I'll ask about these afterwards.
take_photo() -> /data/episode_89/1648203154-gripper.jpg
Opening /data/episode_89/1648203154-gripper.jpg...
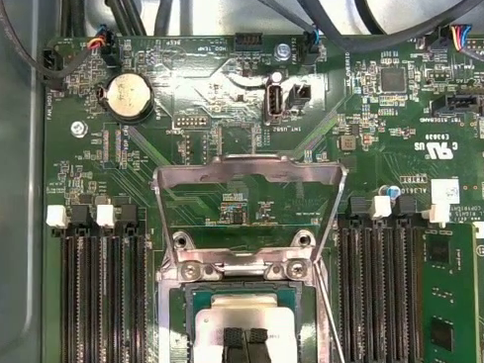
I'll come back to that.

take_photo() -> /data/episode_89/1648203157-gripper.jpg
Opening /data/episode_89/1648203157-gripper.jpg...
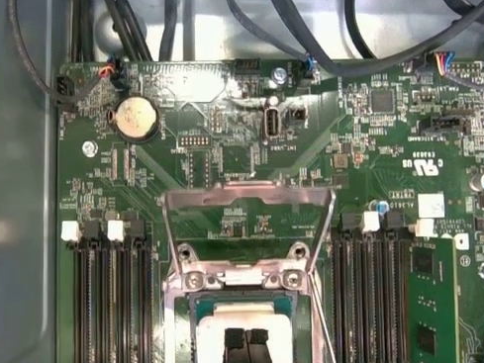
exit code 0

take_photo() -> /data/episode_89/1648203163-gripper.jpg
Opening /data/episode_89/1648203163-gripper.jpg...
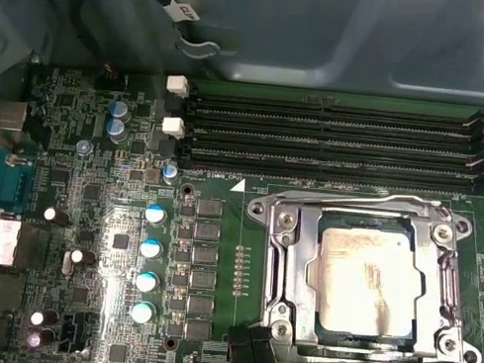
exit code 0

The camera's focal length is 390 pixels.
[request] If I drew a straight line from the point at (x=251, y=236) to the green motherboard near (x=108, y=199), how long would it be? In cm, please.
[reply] roughly 6.6 centimetres
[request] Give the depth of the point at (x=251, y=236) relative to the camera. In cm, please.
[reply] roughly 17.4 centimetres
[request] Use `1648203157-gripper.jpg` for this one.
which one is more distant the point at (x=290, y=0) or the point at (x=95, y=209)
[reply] the point at (x=95, y=209)
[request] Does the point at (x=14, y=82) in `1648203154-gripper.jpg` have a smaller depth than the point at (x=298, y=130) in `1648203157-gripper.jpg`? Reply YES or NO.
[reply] YES
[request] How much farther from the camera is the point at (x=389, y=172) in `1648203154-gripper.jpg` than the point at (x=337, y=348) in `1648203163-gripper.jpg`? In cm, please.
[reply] 2.5 centimetres
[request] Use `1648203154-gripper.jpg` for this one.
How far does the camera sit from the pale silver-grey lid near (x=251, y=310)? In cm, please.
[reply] roughly 16.6 centimetres
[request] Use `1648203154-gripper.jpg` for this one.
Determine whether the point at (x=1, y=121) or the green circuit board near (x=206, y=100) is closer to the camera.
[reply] the point at (x=1, y=121)
